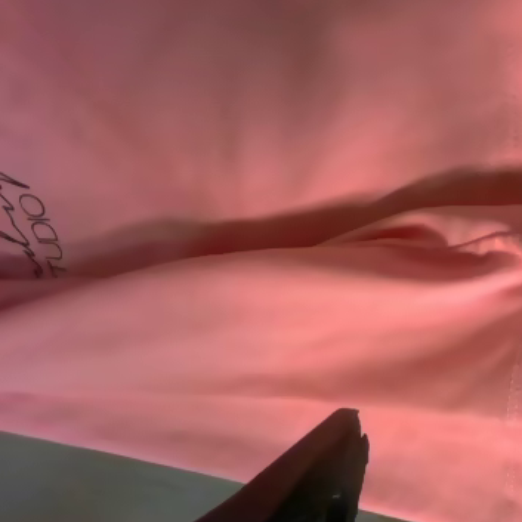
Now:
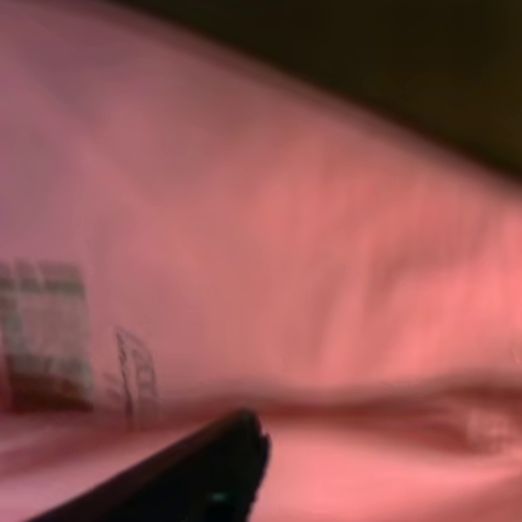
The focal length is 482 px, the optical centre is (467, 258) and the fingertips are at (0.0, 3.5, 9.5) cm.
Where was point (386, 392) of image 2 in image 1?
[335, 215]
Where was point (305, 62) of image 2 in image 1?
out of view
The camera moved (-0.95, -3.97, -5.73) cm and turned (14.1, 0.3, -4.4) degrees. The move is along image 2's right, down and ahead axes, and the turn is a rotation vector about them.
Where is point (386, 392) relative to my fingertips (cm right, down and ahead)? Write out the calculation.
In image 1: (335, 215)
Lens distortion: small
With the camera's turn undone = (335, 215) rotated by (-14.1, -0.3, 4.4) degrees = (331, 324)
Parallax in y = 324 − 392 = -68 px
Pixels from centre = 324 − 258 = 66 px
Depth = (focal length × move down − pixels from centre × move ahead) ÷ parallax = (482 × (-3.97) − 66 × (-5.73)) ÷ (-68) = (-1913.54 − (-378.18)) ÷ (-68) = -1535.36 ÷ (-68) = 22.6 cm
Right of the camera = (x − centre x) × depth ÷ focal length = (386 − 467) × 22.6 ÷ 482 = -3.8 cm
Down from the camera = (y − centre y) × depth ÷ focal length = (392 − 258) × 22.6 ÷ 482 = 6.3 cm
From the fingertips = (right, down, depth) − fingertips = (-3.8, 6.3, 22.6) − (0.0, 3.5, 9.5) = (-3.8, 2.8, 13.1) cm
Would closing now pinch that exact spot? no
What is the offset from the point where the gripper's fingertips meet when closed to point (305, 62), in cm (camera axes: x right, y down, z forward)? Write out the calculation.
In image 1: out of view, so can't triangulate
Depth by eye ≈ 21.0 cm
Right of the camera = (x − centre x) × depth ÷ focal length = (305 − 467) × 21.0 ÷ 482 = -7.1 cm
Down from the camera = (y − centre y) × depth ÷ focal length = (62 − 258) × 21.0 ÷ 482 = -8.5 cm
From the fingertips = (right, down, depth) − fingertips = (-7.1, -8.5, 21.0) − (0.0, 3.5, 9.5) = (-7.1, -12.0, 11.5) cm
Would closing now pinch that exact spot? no
